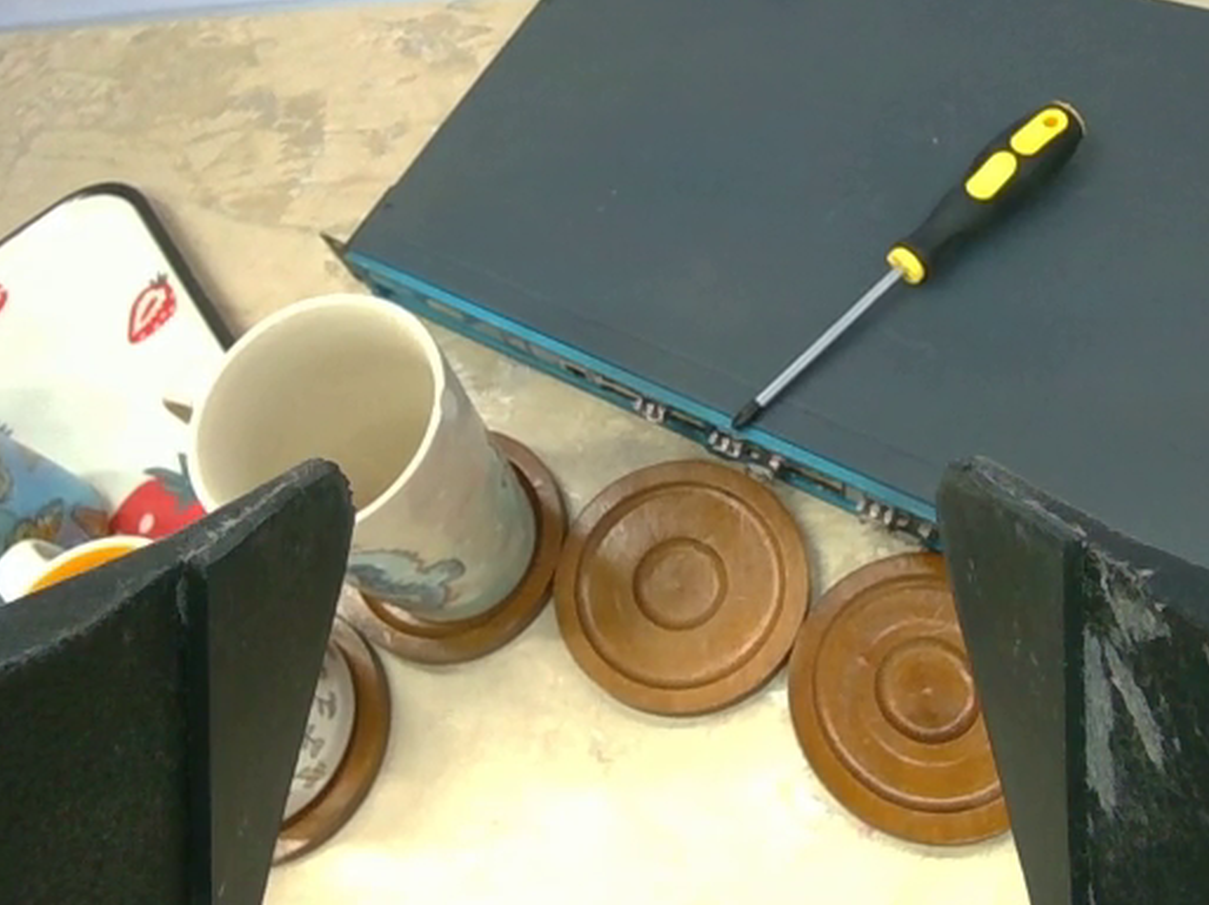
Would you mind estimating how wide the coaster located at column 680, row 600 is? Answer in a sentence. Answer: My estimate is 10.6 cm.
